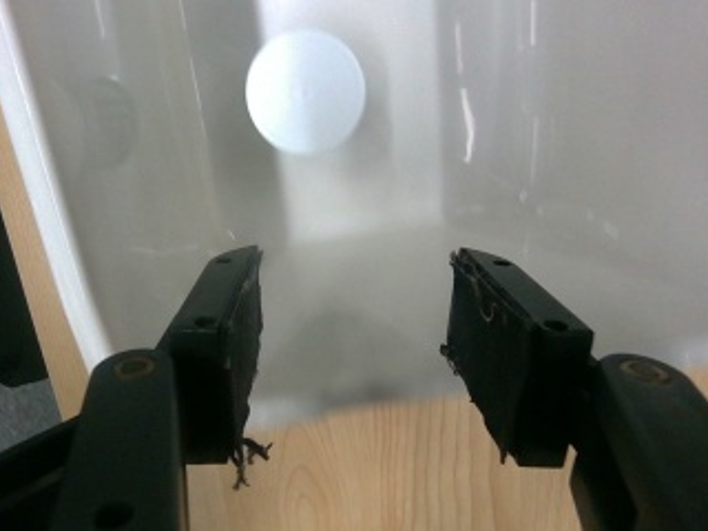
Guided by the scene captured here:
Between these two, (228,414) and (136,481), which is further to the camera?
(228,414)

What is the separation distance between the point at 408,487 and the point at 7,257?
0.266m

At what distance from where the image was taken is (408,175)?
0.754 feet

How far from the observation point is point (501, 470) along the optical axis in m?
0.294

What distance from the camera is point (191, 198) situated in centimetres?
21.5

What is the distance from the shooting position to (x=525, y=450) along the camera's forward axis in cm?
8.2

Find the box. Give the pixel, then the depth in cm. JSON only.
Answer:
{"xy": [558, 133], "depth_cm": 22.8}

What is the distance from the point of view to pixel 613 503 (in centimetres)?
6.7

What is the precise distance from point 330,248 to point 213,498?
0.550ft

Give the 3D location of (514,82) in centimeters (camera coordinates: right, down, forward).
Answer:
(7.1, -8.2, 22.3)

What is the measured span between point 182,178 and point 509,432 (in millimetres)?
179

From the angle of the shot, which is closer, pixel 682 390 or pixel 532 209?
pixel 682 390

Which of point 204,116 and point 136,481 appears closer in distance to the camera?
point 136,481

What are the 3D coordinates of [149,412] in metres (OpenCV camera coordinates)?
(-0.026, 0.019, 0.059)

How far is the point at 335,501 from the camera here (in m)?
0.287

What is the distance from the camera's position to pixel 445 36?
21.3cm

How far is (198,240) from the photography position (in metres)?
0.221

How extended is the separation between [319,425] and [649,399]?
0.730ft
